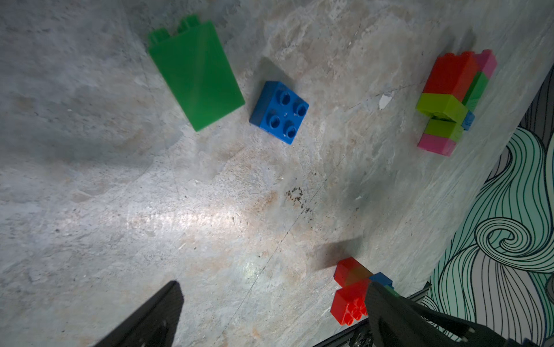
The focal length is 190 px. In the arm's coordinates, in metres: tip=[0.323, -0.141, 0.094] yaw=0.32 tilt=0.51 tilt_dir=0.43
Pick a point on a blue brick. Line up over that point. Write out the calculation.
Blue brick: pixel (279, 112)
Going straight down, the gripper lands at: (224, 202)
Error right in the picture ~ 0.041 m
Error up in the picture ~ 0.069 m
Picture right, in the arm's axes = (cos(yaw), sin(yaw)) = (cos(0.32), sin(0.32)) = (0.949, 0.315)
Picture up, in the arm's axes = (-sin(yaw), cos(yaw)) = (-0.315, 0.949)
Move = error right * picture right + error up * picture up = 0.041 * (0.949, 0.315) + 0.069 * (-0.315, 0.949) = (0.017, 0.078) m
Goal = tip + move = (0.323, -0.141) + (0.017, 0.078) = (0.340, -0.063) m
Length of the move = sqrt(0.017**2 + 0.078**2) = 0.080 m
Lined up to begin with (within 0.02 m)? 0.080 >= 0.02, so no
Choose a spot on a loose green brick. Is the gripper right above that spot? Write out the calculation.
Loose green brick: pixel (197, 75)
Going straight down, the gripper lands at: (224, 202)
Error right in the picture ~ -0.015 m
Error up in the picture ~ 0.089 m
Picture right, in the arm's axes = (cos(yaw), sin(yaw)) = (cos(0.32), sin(0.32)) = (0.949, 0.315)
Picture up, in the arm's axes = (-sin(yaw), cos(yaw)) = (-0.315, 0.949)
Move = error right * picture right + error up * picture up = -0.015 * (0.949, 0.315) + 0.089 * (-0.315, 0.949) = (-0.042, 0.080) m
Goal = tip + move = (0.323, -0.141) + (-0.042, 0.080) = (0.281, -0.061) m
Length of the move = sqrt((-0.042)**2 + 0.080**2) = 0.090 m
Lined up (within 0.02 m)? 0.090 >= 0.02, so no
